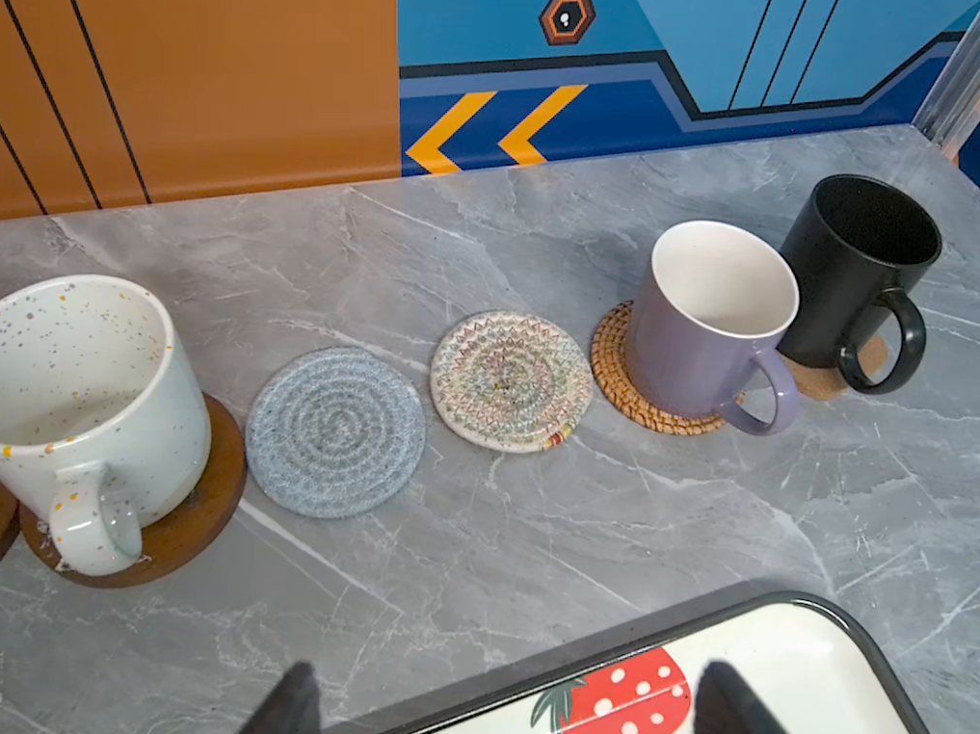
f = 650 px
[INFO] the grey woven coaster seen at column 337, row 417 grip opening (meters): 0.101
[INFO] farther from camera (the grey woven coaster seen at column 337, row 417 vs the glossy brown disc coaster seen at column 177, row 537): grey woven coaster
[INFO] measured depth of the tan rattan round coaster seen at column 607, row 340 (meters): 0.455
